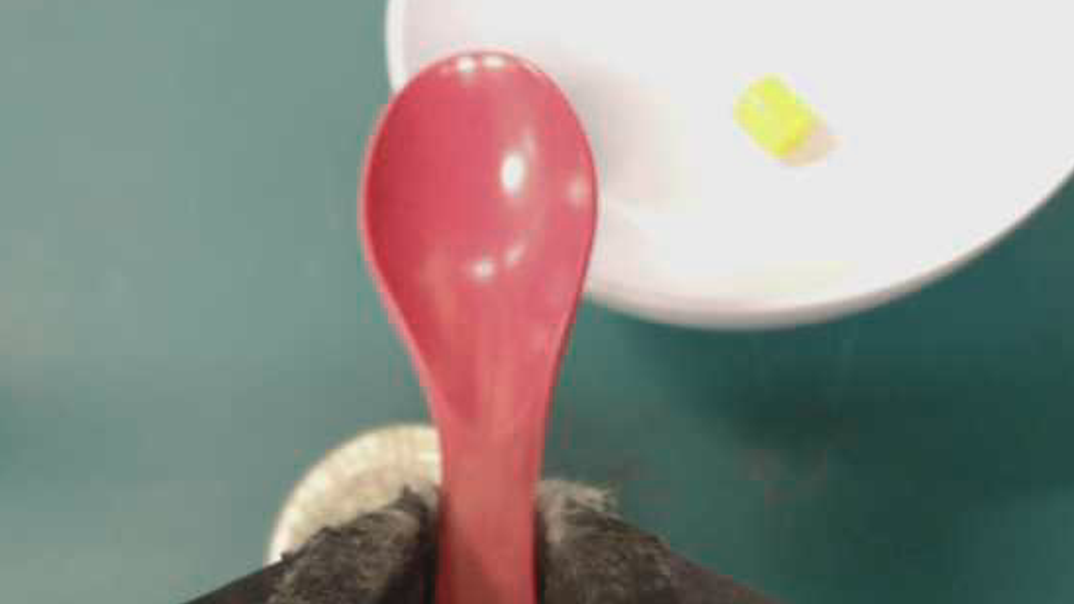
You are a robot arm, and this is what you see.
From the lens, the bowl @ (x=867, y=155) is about 30.4 centimeters away.
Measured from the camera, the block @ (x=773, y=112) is 30.0 centimeters away.
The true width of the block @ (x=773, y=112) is 1.9 centimeters.
